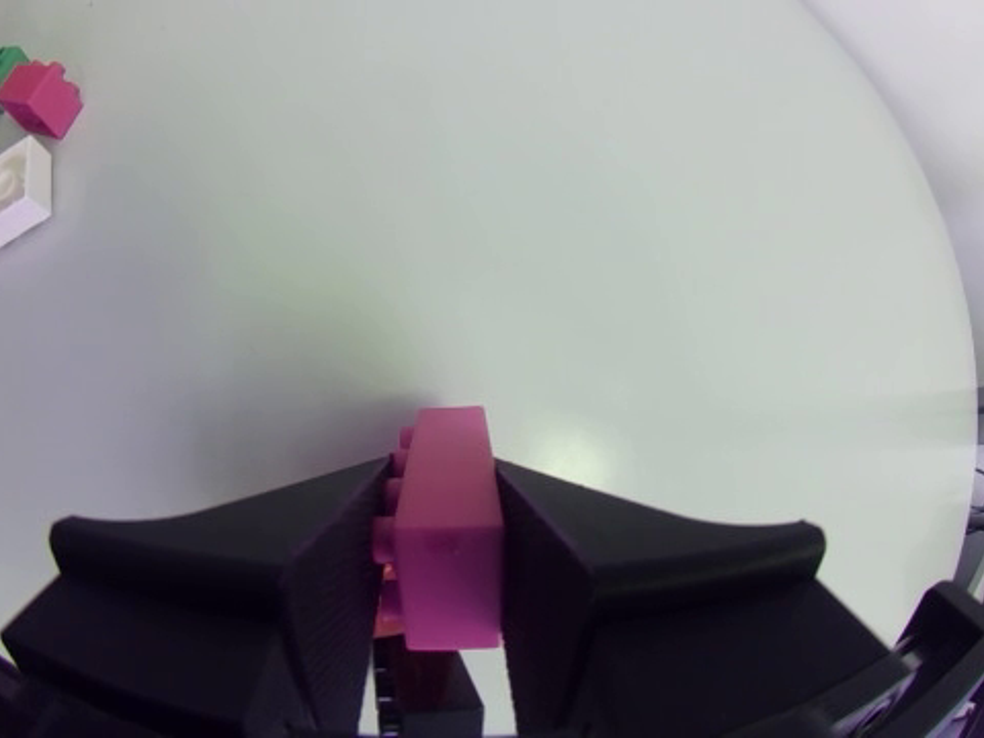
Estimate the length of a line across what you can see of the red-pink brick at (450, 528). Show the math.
Actual size ≈ 2.2 cm
Opposite edges: (392, 528), (501, 528)
Size in the image = 501 − 392 = 109 px
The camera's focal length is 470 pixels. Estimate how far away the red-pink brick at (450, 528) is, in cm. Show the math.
Depth = focal length × actual size / size in the image = 470 × 2.2 / 109 = 9.5 cm
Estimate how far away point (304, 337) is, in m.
0.146
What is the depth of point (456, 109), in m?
0.167
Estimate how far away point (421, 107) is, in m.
0.164
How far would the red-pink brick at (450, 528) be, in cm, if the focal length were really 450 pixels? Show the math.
Depth = focal length × actual size / size in the image = 450 × 2.2 / 109 = 9.1 cm
